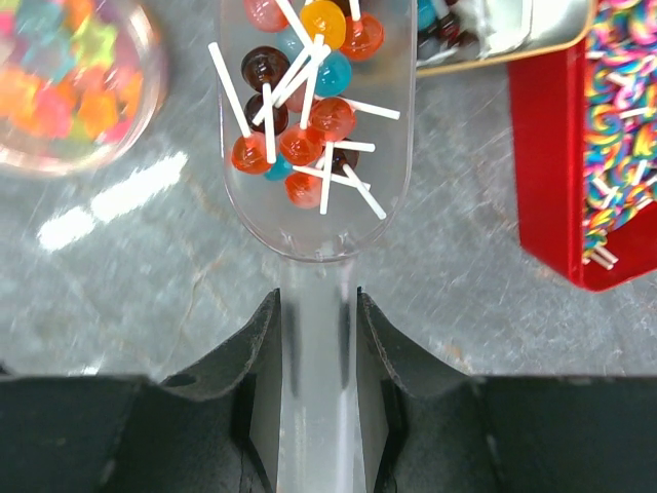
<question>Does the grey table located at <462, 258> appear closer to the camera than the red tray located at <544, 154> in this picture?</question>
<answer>No</answer>
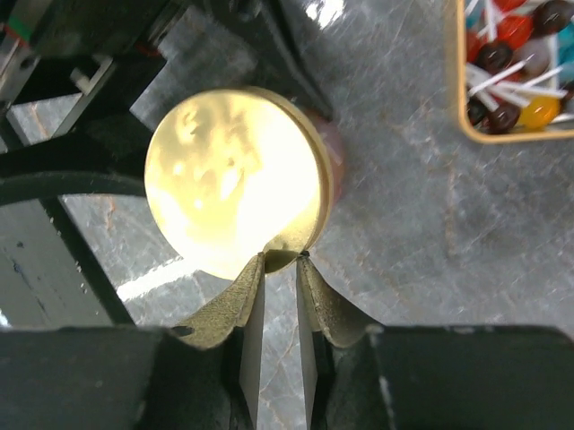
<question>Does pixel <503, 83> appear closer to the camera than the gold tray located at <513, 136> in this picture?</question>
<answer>No</answer>
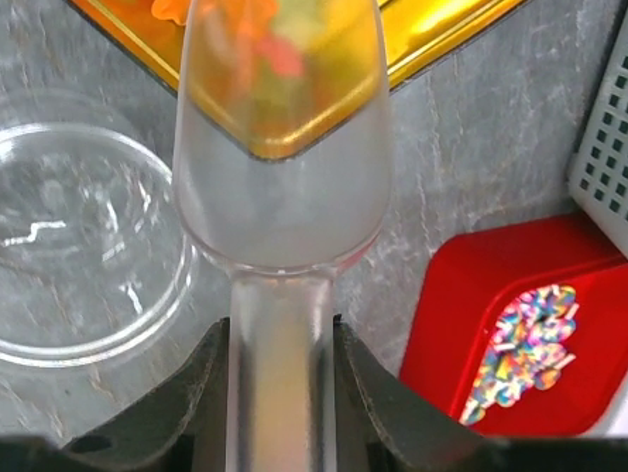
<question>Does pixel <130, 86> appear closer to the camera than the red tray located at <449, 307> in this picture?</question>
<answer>Yes</answer>
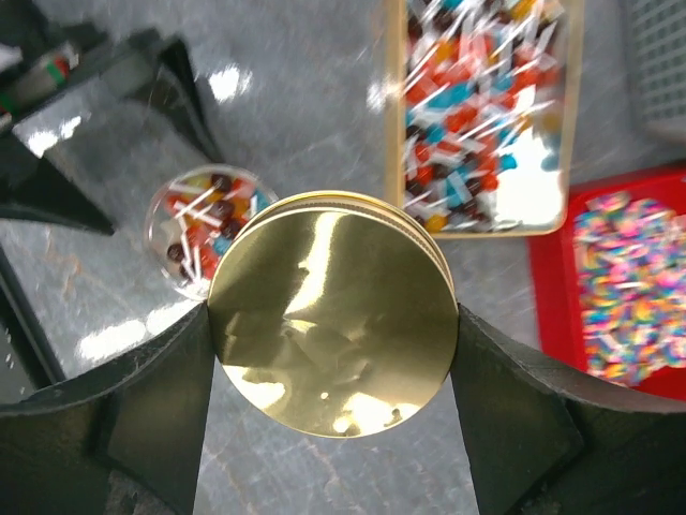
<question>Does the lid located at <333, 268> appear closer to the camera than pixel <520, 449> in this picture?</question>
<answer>No</answer>
